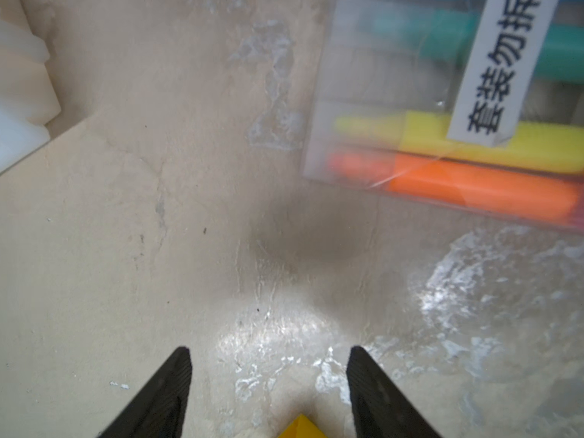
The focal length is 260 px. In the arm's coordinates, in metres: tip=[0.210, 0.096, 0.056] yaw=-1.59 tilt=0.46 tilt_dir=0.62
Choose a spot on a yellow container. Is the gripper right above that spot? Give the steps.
Yellow container: pixel (302, 436)
Going straight down, the gripper lands at: (291, 310)
Offset right in the image ~ 0.008 m
Offset up in the image ~ -0.058 m
Image right, in the arm's axes = (cos(yaw), sin(yaw)) = (cos(-1.59), sin(-1.59)) = (-0.019, -1.000)
Image up, in the arm's axes = (-sin(yaw), cos(yaw)) = (1.000, -0.019)
Move = offset right * image right + offset up * image up = 0.008 * (-0.019, -1.000) + (-0.058) * (1.000, -0.019) = (-0.058, -0.007) m
New position = tip + move = (0.210, 0.096) + (-0.058, -0.007) = (0.152, 0.089) m
Distance to move = sqrt((-0.058)**2 + (-0.007)**2) = 0.058 m
Lined up (within 0.02 m)? 0.058 >= 0.02, so no
